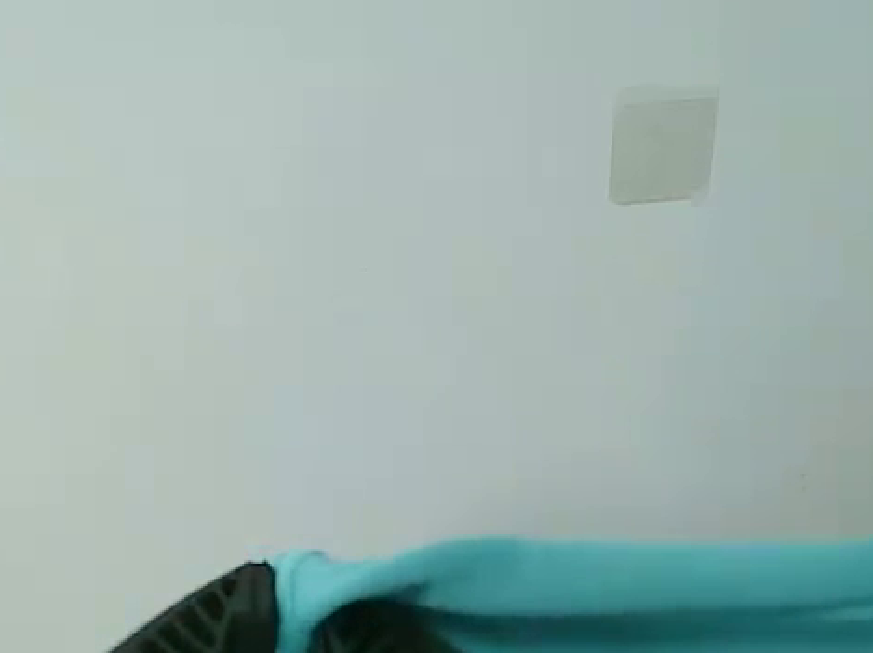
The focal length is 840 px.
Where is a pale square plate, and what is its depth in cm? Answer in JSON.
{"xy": [663, 142], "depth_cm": 48.0}
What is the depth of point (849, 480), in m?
0.57
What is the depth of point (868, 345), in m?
0.53
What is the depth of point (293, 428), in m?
0.54
